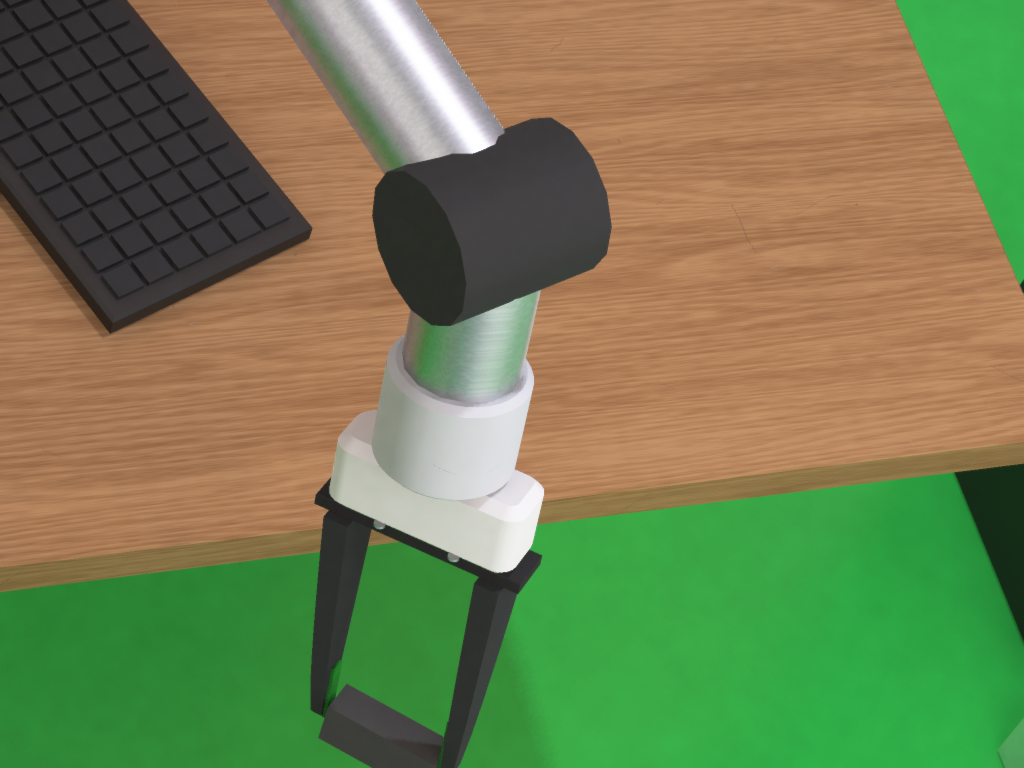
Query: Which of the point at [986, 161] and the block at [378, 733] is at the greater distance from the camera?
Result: point at [986, 161]
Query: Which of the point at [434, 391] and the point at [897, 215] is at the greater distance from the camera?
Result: point at [897, 215]
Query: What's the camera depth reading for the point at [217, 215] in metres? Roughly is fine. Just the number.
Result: 1.6
